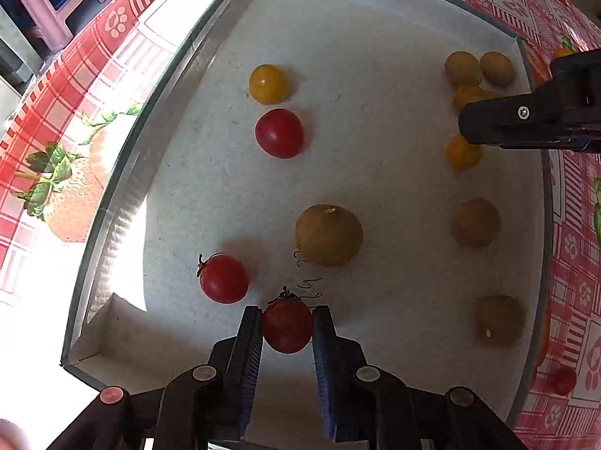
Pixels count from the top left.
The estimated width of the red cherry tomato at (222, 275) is 21mm.
